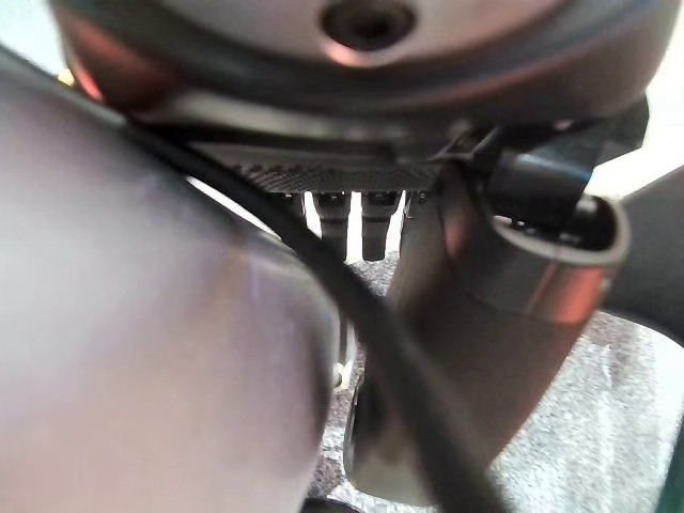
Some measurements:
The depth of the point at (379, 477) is 11 centimeters.
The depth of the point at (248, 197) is 7 centimeters.
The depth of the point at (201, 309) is 6 centimeters.
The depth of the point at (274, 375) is 8 centimeters.
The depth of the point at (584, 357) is 55 centimeters.
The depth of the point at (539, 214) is 6 centimeters.
